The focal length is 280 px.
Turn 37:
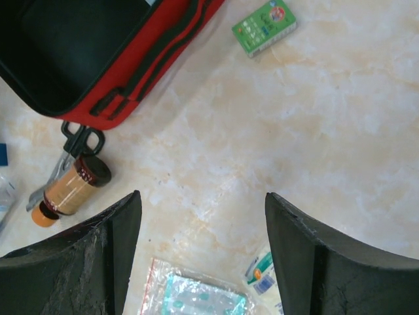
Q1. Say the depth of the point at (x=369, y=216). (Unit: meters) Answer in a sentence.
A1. I'd estimate 0.27 m.

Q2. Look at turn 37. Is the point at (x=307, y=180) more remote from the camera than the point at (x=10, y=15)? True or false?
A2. false

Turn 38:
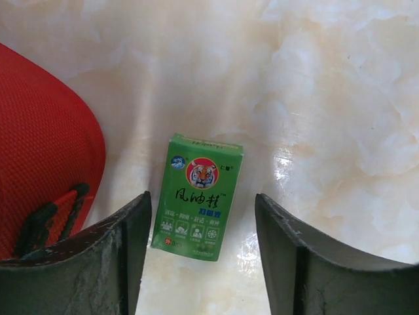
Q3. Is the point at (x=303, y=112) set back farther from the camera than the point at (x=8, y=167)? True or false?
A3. true

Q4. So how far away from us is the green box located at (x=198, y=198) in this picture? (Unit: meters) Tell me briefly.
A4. Approximately 0.13 m.

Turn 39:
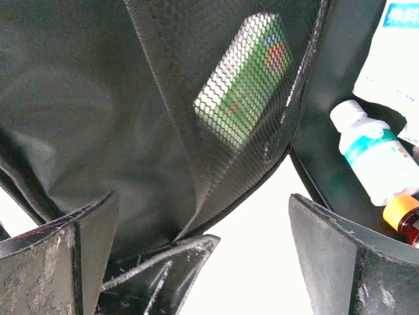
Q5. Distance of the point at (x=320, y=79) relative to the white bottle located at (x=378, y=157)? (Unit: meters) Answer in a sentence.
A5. My estimate is 0.09 m.

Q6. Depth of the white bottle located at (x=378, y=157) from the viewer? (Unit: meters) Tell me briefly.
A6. 0.23 m or so.

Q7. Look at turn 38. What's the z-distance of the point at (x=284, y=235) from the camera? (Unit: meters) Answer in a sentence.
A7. It's about 0.09 m away.

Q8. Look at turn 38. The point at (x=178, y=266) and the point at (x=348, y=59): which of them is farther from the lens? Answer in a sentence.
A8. I think the point at (x=178, y=266).

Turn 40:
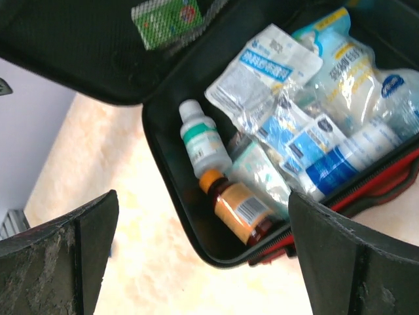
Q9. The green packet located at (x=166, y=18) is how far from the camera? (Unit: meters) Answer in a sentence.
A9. I'd estimate 0.26 m.

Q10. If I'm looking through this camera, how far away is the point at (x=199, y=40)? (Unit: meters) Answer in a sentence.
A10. I'd estimate 0.30 m.

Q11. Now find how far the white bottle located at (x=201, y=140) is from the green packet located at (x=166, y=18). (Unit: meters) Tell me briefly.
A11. Roughly 0.13 m.

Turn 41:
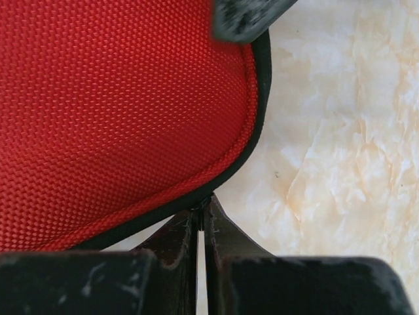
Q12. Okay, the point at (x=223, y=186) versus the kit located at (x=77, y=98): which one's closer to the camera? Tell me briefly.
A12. Going with the kit located at (x=77, y=98).

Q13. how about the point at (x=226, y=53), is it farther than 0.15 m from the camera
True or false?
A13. false

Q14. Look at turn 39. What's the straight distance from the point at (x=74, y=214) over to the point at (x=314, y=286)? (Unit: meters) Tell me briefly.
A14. Somewhere around 0.10 m.

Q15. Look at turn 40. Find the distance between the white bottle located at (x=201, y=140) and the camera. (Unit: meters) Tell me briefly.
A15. Depth: 0.33 m.

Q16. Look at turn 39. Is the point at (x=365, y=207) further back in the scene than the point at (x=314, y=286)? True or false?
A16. true

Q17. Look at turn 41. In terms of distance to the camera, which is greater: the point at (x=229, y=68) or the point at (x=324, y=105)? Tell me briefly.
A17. The point at (x=324, y=105), by depth.

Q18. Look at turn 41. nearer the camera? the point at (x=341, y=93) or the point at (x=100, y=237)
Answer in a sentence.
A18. I'd say the point at (x=100, y=237).

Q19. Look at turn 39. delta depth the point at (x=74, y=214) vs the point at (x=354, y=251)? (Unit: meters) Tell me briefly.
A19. About 0.03 m.

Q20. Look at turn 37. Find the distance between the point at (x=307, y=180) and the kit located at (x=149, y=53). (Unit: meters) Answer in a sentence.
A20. It comes to 0.20 m.

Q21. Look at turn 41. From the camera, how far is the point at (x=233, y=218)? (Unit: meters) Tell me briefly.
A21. Maybe 0.22 m.

